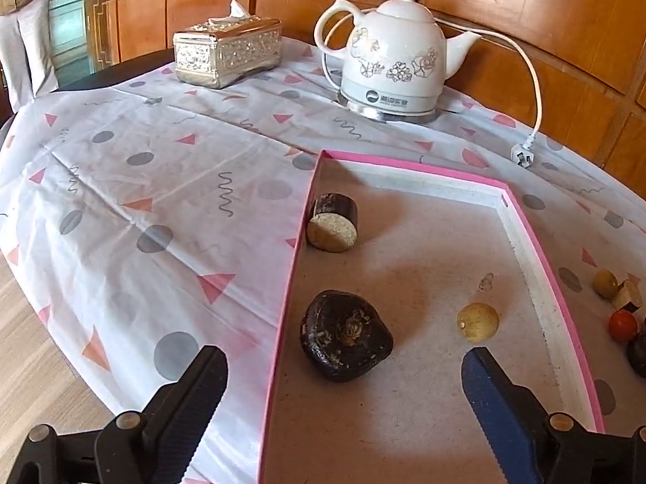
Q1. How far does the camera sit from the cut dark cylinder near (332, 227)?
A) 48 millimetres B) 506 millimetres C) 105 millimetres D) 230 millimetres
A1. D

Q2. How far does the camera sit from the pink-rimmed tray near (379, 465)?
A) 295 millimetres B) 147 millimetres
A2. B

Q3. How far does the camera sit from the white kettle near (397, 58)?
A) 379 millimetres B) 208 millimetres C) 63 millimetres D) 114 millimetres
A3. A

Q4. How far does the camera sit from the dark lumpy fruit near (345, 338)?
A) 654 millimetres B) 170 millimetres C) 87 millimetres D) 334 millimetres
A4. B

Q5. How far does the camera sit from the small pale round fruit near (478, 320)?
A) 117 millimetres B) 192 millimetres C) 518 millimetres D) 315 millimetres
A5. B

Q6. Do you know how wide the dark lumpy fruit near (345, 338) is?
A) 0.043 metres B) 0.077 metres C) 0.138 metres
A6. A

